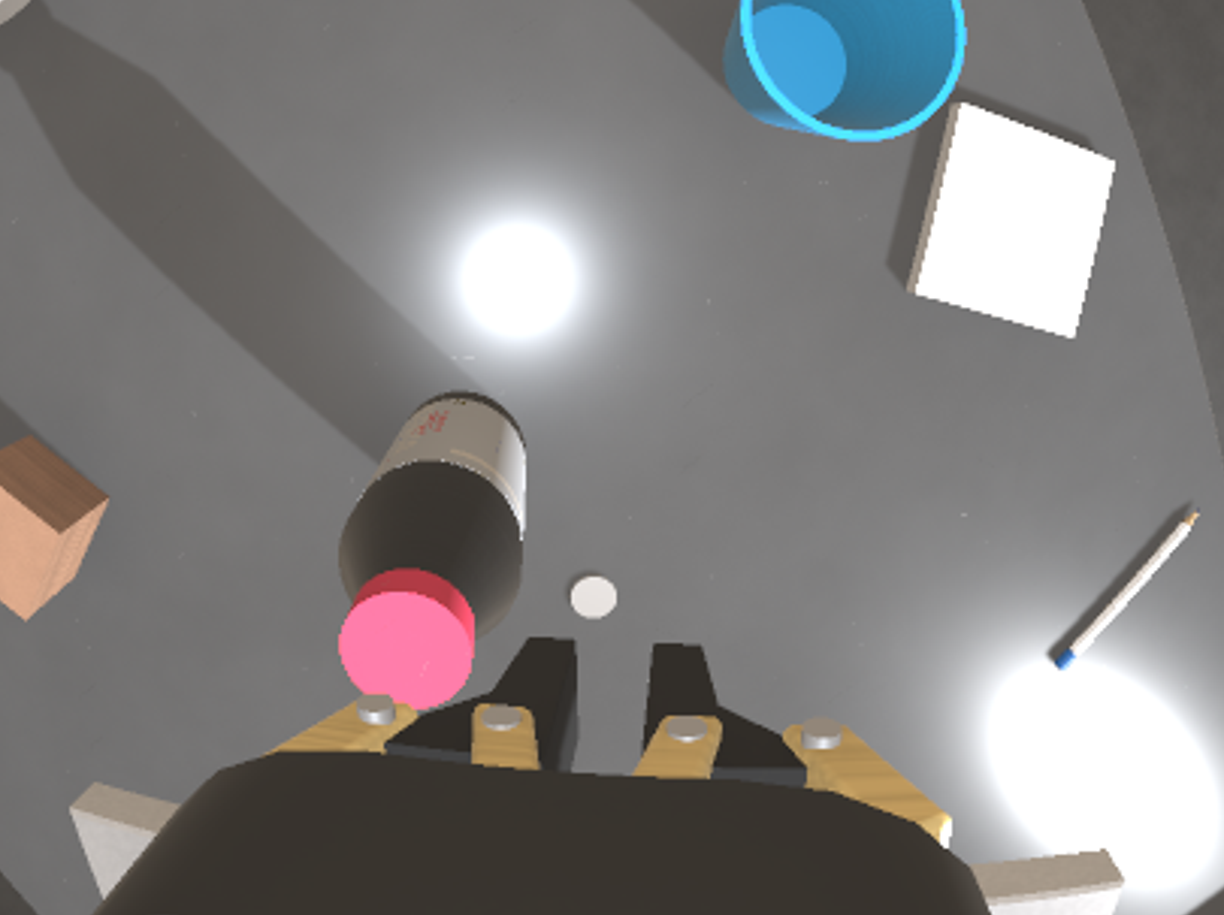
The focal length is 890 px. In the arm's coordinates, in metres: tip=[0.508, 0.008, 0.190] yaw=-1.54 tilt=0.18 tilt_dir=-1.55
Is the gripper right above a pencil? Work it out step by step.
Pencil: pixel (1125, 593)
Spot straight below the gripper: (564, 384)
Error right in the picture: about 0.276 m
Error up in the picture: about -0.110 m
Picture right, in the arm's axes = (cos(yaw), sin(yaw)) = (cos(-1.54), sin(-1.54)) = (0.031, -1.000)
Picture up, in the arm's axes = (-sin(yaw), cos(yaw)) = (1.000, 0.031)
Move = error right * picture right + error up * picture up = 0.276 * (0.031, -1.000) + (-0.110) * (1.000, 0.031) = (-0.101, -0.279) m
New position = tip + move = (0.508, 0.008) + (-0.101, -0.279) = (0.407, -0.271) m
Length of the move = sqrt((-0.101)^2 + (-0.279)^2) = 0.297 m
Lined up (within 0.02 m)? 0.297 >= 0.02, so no
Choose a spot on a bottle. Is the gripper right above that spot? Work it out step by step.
Bottle: pixel (433, 551)
Spot straight below the gripper: (564, 384)
Error right in the picture: about -0.036 m
Error up in the picture: about -0.014 m
Picture right, in the arm's axes = (cos(yaw), sin(yaw)) = (cos(-1.54), sin(-1.54)) = (0.031, -1.000)
Picture up, in the arm's axes = (-sin(yaw), cos(yaw)) = (1.000, 0.031)
Move = error right * picture right + error up * picture up = -0.036 * (0.031, -1.000) + (-0.014) * (1.000, 0.031) = (-0.015, 0.036) m
New position = tip + move = (0.508, 0.008) + (-0.015, 0.036) = (0.493, 0.044) m
Length of the move = sqrt((-0.015)^2 + 0.036^2) = 0.039 m
Lined up (within 0.02 m)? 0.039 >= 0.02, so no
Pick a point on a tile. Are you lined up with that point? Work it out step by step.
Tile: pixel (1010, 221)
Spot straight below the gripper: (564, 384)
Error right in the picture: about 0.182 m
Error up in the picture: about 0.070 m
Picture right, in the arm's axes = (cos(yaw), sin(yaw)) = (cos(-1.54), sin(-1.54)) = (0.031, -1.000)
Picture up, in the arm's axes = (-sin(yaw), cos(yaw)) = (1.000, 0.031)
Move = error right * picture right + error up * picture up = 0.182 * (0.031, -1.000) + 0.070 * (1.000, 0.031) = (0.076, -0.180) m
New position = tip + move = (0.508, 0.008) + (0.076, -0.180) = (0.584, -0.172) m
Length of the move = sqrt(0.076^2 + (-0.180)^2) = 0.195 m
Lined up (within 0.02 m)? 0.195 >= 0.02, so no
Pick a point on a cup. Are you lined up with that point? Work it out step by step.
Cup: pixel (844, 31)
Spot straight below the gripper: (564, 384)
Error right in the picture: about 0.104 m
Error up in the picture: about 0.142 m
Picture right, in the arm's axes = (cos(yaw), sin(yaw)) = (cos(-1.54), sin(-1.54)) = (0.031, -1.000)
Picture up, in the arm's axes = (-sin(yaw), cos(yaw)) = (1.000, 0.031)
Move = error right * picture right + error up * picture up = 0.104 * (0.031, -1.000) + 0.142 * (1.000, 0.031) = (0.145, -0.100) m
New position = tip + move = (0.508, 0.008) + (0.145, -0.100) = (0.653, -0.092) m
Length of the move = sqrt(0.145^2 + (-0.100)^2) = 0.176 m
Lined up (within 0.02 m)? 0.176 >= 0.02, so no
